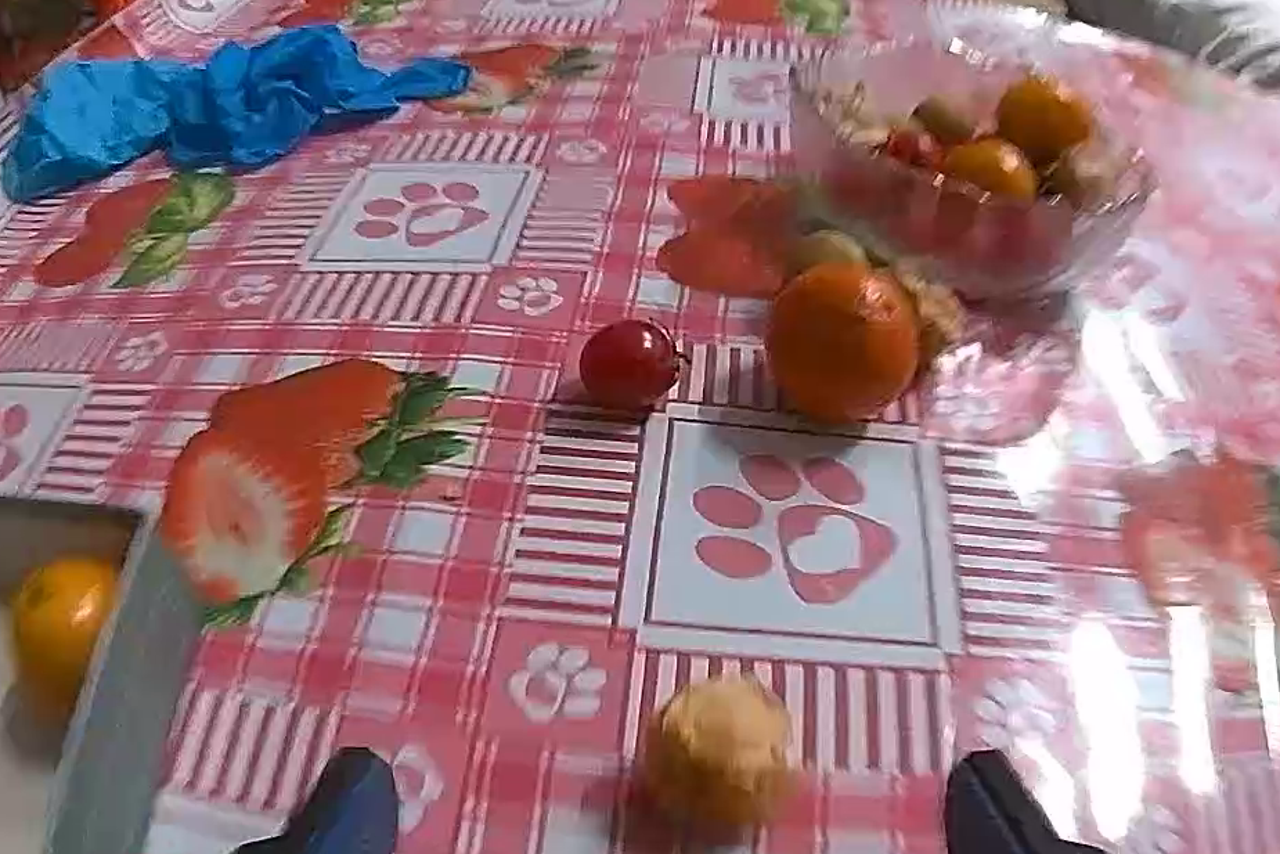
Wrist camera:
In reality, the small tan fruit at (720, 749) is 3 cm wide.
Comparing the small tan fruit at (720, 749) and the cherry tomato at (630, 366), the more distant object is the cherry tomato.
